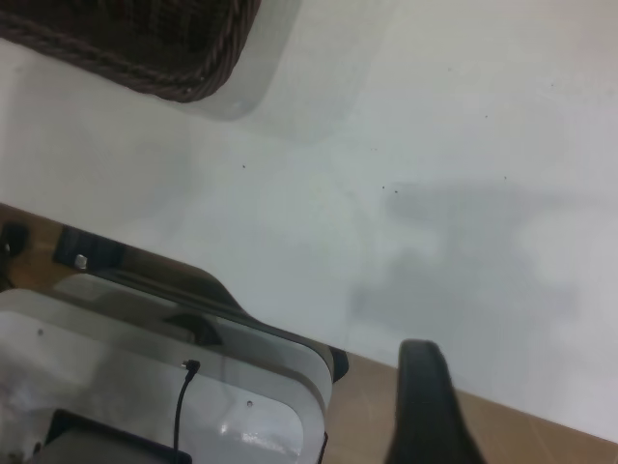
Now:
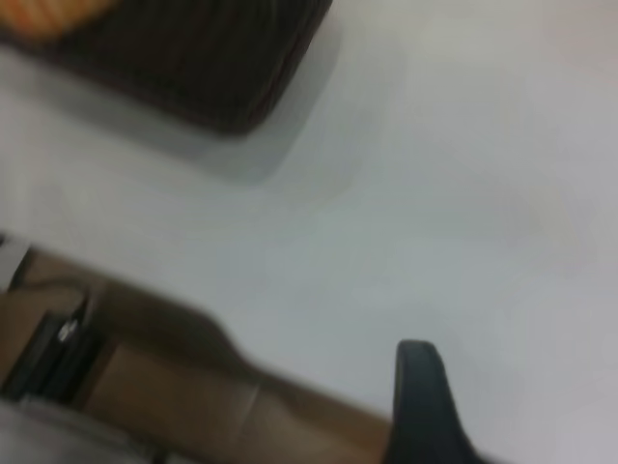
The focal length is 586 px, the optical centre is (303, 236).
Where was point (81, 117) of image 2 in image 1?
[36, 58]
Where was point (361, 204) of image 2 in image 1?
[359, 141]
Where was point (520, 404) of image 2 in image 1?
[530, 349]
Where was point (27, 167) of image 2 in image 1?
out of view
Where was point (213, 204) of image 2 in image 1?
[196, 153]
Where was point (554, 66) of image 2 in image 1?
out of view
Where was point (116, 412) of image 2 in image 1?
[165, 266]
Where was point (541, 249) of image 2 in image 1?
[565, 180]
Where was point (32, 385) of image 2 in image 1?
[83, 247]
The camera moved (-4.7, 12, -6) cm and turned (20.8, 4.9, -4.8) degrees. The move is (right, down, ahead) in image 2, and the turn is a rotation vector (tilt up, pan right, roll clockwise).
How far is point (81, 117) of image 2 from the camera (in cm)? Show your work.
Same point in image 1: (36, 58)
Lens distortion: small
Without the rotation = (36, 58) rotated by (-20.8, -4.9, 4.8) degrees = (-5, 250)
Shift in y = 250 − 117 = 133 px
Pixels from centre = 250 − 236 = 14 px
Depth = (focal length × move down − pixels from centre × move ahead) ÷ shift = (586 × 12 − 14 × (-6)) ÷ 133 = (7032 − (-84)) ÷ 133 = 7116 ÷ 133 = 53.5 cm
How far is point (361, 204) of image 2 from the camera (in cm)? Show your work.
Same point in image 1: (359, 141)
Lens distortion: small
Without the rotation = (359, 141) rotated by (-20.8, -4.9, 4.8) degrees = (307, 359)
Shift in y = 359 − 204 = 155 px
Pixels from centre = 359 − 236 = 123 px
Depth = (focal length × move down − pixels from centre × move ahead) ÷ shift = (586 × 12 − 123 × (-6)) ÷ 155 = (7032 − (-738)) ÷ 155 = 7770 ÷ 155 = 50.1 cm
